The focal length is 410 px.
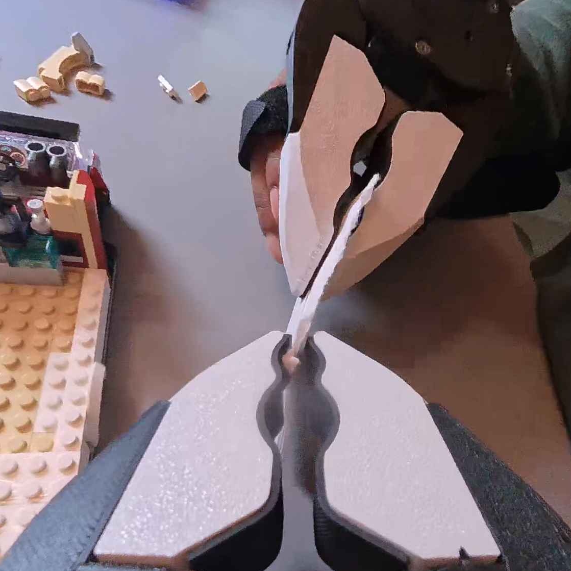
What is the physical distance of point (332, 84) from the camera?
165 mm

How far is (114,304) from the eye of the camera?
7.80 inches

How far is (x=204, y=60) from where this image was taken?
376 millimetres

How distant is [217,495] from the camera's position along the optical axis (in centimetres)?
6.7

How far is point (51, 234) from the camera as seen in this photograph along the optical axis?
16.8 cm

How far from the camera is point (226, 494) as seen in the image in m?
0.067

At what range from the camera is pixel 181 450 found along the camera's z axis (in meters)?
0.078

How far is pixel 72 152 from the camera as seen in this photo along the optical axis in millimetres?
193

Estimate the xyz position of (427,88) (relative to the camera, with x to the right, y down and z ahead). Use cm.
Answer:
(5.7, -7.3, 18.1)

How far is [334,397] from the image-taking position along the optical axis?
9.3 cm
